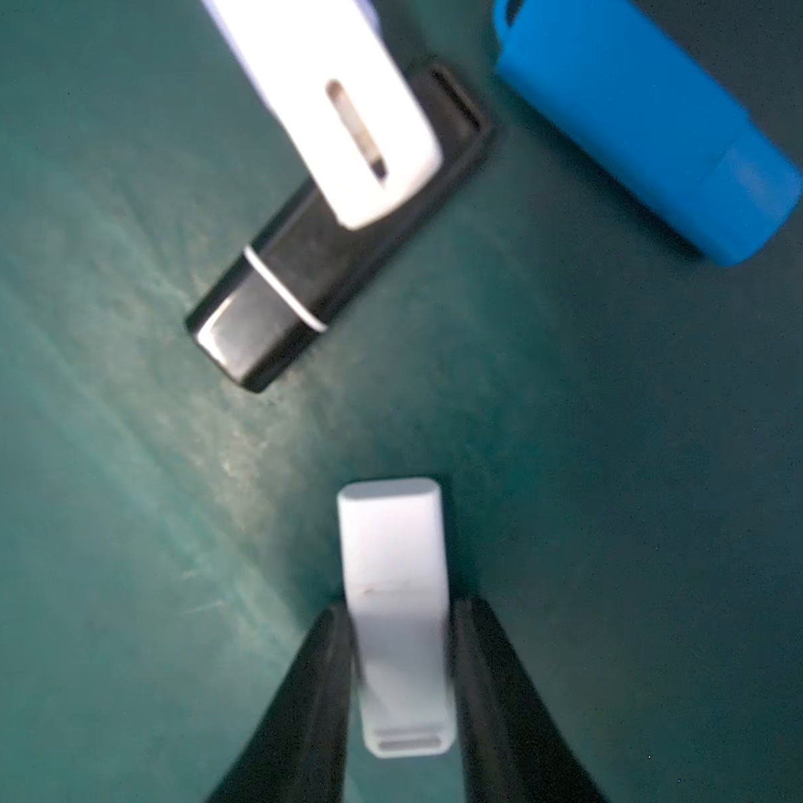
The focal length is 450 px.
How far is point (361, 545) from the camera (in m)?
0.08
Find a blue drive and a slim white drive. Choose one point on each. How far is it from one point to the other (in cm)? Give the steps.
Blue drive: at (591, 62), depth ≈ 6.9 cm
Slim white drive: at (391, 511), depth ≈ 8.3 cm
Gap in the image plane ≈ 7.4 cm
Depth gap = 8.3 - 6.9 = 1.4 cm
Total distance = √(gap in the image plane² + depth gap²) = √(7.4² + 1.4²) = 7.5 cm
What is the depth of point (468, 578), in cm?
9.4
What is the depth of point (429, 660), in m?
0.09
